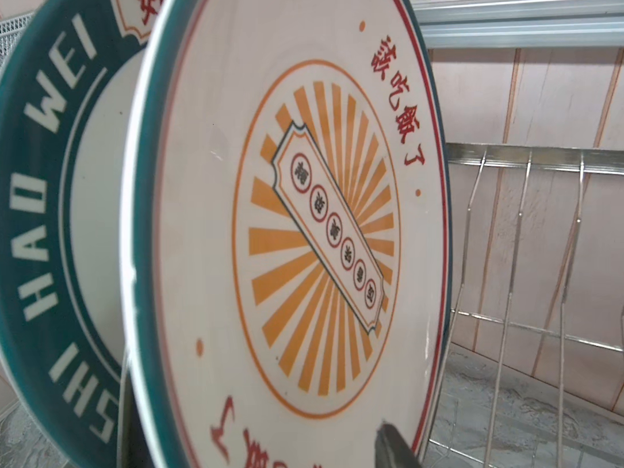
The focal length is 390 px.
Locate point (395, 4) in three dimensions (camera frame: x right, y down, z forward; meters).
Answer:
(0.034, -0.088, 0.159)

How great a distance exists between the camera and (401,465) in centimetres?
8.0

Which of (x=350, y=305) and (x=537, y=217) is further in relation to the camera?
(x=537, y=217)

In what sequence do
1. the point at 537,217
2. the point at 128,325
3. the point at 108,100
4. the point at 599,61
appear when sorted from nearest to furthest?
the point at 128,325 → the point at 108,100 → the point at 599,61 → the point at 537,217

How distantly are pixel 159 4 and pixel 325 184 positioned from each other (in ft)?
0.26

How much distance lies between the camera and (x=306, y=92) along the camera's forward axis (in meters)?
0.12

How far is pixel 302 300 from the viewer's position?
11.6 centimetres

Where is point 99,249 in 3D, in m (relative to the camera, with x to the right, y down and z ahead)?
(-0.064, 0.004, 0.114)

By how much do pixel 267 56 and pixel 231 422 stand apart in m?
0.08

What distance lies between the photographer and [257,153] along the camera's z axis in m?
0.10

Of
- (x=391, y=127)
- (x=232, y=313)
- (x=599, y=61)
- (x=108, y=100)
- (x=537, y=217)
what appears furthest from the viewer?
(x=537, y=217)

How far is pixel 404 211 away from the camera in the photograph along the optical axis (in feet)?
0.60

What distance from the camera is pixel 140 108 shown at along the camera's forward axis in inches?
2.33

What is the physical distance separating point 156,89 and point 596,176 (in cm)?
39.7

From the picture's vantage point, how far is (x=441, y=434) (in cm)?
44.1

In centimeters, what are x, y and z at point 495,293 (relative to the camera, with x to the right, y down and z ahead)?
(21.5, 6.5, 47.1)

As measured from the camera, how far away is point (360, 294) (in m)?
0.15

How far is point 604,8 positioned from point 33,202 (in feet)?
1.07

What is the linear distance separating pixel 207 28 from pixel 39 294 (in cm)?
7.4

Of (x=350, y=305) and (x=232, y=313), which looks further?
(x=350, y=305)

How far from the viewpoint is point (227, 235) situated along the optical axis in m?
0.09

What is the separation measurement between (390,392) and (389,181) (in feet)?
0.27

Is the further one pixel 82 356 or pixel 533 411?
pixel 533 411
